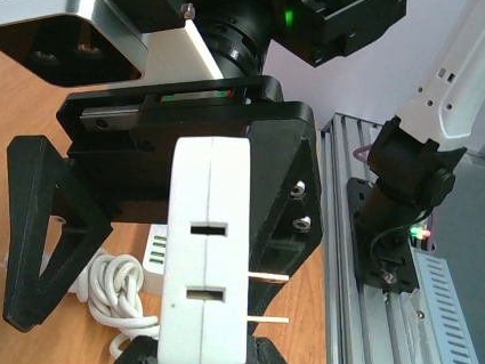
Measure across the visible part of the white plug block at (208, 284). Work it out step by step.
Physical span ≈ 1.6 cm
Edges: (165, 284), (247, 285)
Span in pixels = √((247 - 165)² + (285 - 284)²) = 82 px
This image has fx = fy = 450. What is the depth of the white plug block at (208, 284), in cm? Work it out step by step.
Distance from the camera = focal length × physical span / span in pixels = 450 × 1.6 / 82 = 8.8 cm
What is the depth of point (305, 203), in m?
0.168
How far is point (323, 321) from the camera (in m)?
0.444
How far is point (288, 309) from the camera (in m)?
0.446
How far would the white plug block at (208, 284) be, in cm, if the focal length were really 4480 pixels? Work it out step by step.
Distance from the camera = focal length × physical span / span in pixels = 4480 × 1.6 / 82 = 87.4 cm
